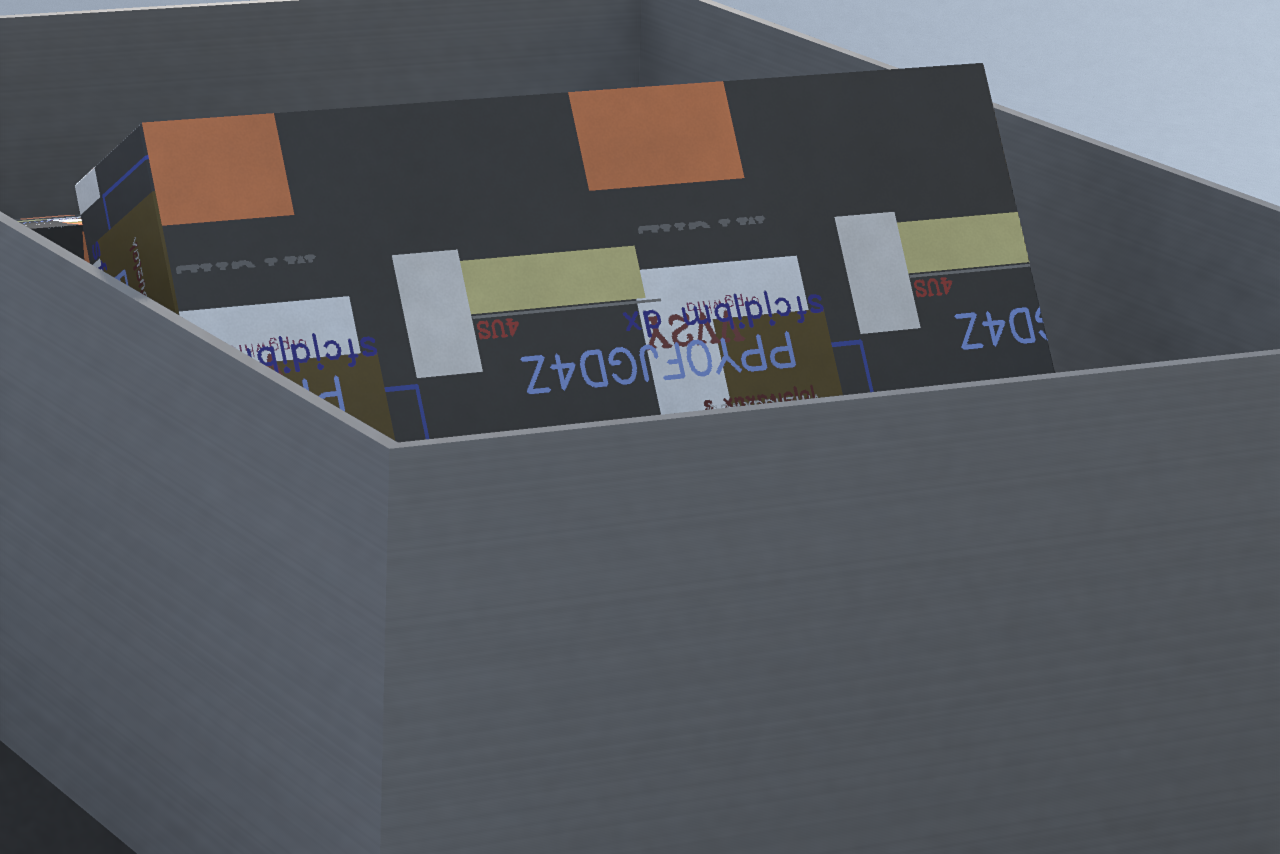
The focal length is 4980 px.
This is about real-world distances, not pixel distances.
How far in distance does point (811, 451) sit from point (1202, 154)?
423.9 cm

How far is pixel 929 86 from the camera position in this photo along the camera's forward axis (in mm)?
1650

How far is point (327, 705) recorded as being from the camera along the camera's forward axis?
1360 millimetres

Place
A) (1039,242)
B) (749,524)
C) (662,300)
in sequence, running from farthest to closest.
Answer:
(1039,242), (662,300), (749,524)

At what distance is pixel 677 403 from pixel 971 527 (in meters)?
0.19

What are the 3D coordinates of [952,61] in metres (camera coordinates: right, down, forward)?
(0.379, -0.443, 6.034)

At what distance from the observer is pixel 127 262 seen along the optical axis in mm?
1540

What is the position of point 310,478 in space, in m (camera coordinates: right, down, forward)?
(-0.090, 0.014, 1.355)

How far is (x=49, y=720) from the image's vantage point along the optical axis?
1.55 metres

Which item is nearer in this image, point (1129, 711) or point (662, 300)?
point (1129, 711)

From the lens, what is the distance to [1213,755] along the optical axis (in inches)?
57.73

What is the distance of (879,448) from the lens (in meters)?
1.38

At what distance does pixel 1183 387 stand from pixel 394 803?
0.868 feet

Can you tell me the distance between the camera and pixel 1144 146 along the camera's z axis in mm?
5590

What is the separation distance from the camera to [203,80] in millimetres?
1915

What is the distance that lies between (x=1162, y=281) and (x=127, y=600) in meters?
0.40

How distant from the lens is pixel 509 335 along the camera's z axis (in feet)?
5.11

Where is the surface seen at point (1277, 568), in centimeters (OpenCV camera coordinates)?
(18.7, 4.1, 146.0)

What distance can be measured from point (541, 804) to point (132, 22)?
617 millimetres

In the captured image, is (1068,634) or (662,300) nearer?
(1068,634)

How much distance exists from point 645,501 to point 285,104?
61.7 centimetres

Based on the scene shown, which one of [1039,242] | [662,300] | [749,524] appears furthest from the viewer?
[1039,242]
